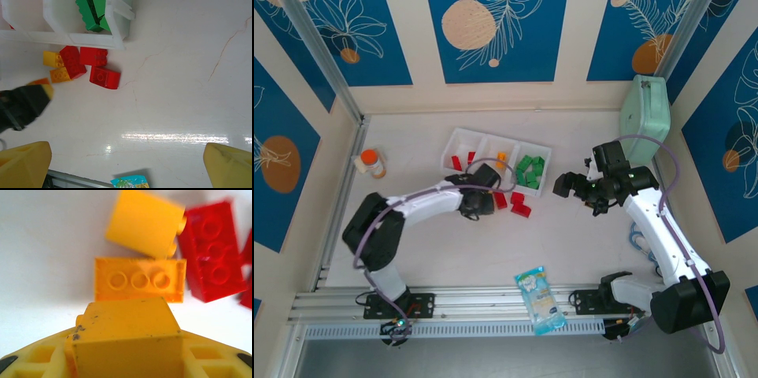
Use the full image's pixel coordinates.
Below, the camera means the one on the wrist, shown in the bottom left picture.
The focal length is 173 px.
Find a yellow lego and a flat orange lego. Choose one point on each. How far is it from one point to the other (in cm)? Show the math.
Yellow lego: pixel (143, 221), depth ≈ 9.7 cm
Flat orange lego: pixel (139, 280), depth ≈ 12.1 cm
Gap in the image plane ≈ 3.4 cm
Depth gap = 12.1 - 9.7 = 2.4 cm
Total distance = √(gap in the image plane² + depth gap²) = √(3.4² + 2.4²) = 4.2 cm
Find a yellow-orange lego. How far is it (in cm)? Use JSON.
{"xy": [128, 336], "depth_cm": 5.8}
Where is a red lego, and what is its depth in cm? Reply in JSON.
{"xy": [211, 252], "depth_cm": 11.5}
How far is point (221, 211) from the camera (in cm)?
11.1
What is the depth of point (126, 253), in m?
0.129
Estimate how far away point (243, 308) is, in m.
0.145
